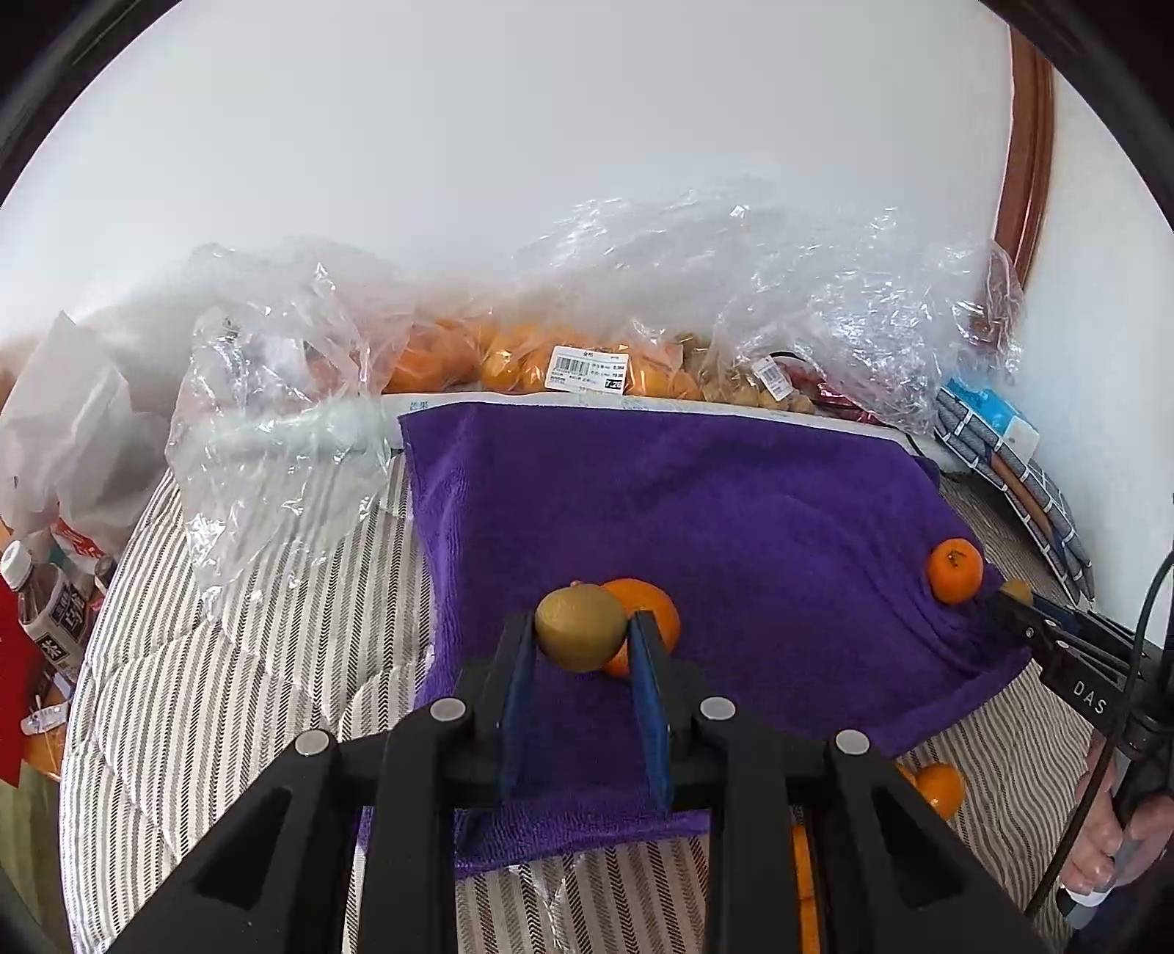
Is this statement false or true: the yellow-green fruit at pixel (x=580, y=624) is not to the right of the small orange at pixel (x=955, y=561)?
=> true
Once the picture is given a quarter turn to the right, is the small orange at pixel (x=955, y=561) positioned higher or lower than the yellow-green fruit at pixel (x=580, y=624)?
=> lower
